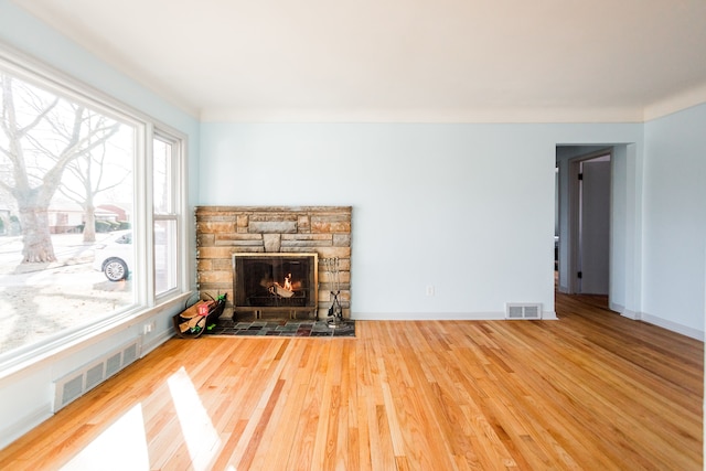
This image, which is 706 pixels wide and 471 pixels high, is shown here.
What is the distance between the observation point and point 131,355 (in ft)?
8.70

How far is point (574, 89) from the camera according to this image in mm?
3182

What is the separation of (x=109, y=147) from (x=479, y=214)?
387cm

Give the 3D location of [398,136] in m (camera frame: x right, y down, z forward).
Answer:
(0.57, -1.23, 3.81)

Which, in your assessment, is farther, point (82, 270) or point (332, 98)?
point (332, 98)

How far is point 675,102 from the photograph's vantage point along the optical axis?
342cm

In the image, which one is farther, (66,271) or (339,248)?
(339,248)

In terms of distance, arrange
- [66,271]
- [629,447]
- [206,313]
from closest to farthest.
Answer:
[629,447] < [66,271] < [206,313]

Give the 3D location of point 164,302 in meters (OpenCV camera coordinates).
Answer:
(-1.92, 0.69, 3.13)

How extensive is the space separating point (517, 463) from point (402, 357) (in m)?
1.28

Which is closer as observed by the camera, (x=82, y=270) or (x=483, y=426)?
(x=483, y=426)

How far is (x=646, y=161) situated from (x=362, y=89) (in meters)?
3.63

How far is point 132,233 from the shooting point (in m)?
2.86

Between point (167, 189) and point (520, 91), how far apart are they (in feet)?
12.9

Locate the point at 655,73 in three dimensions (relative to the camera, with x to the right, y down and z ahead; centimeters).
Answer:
(279, -149, 282)

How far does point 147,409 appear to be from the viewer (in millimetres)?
2002

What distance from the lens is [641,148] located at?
3809 mm

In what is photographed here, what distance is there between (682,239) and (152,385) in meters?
5.40

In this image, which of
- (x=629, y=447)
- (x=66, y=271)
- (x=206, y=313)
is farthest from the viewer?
(x=206, y=313)

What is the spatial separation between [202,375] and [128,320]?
2.65ft

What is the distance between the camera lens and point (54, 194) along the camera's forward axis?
6.86 feet

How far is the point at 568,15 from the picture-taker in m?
2.01

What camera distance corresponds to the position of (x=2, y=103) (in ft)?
5.72
